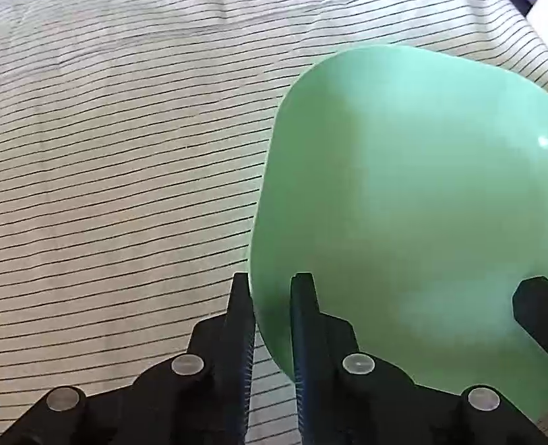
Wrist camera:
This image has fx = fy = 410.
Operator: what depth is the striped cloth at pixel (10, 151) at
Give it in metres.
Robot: It's about 0.139 metres away.
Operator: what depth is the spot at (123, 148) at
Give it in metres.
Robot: It's about 0.144 metres away.
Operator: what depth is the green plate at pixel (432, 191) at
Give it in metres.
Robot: It's about 0.144 metres away.
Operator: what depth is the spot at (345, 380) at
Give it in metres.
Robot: It's about 0.076 metres away.
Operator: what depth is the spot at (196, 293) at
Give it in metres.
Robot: It's about 0.127 metres away.
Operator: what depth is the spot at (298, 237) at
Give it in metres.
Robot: It's about 0.132 metres away.
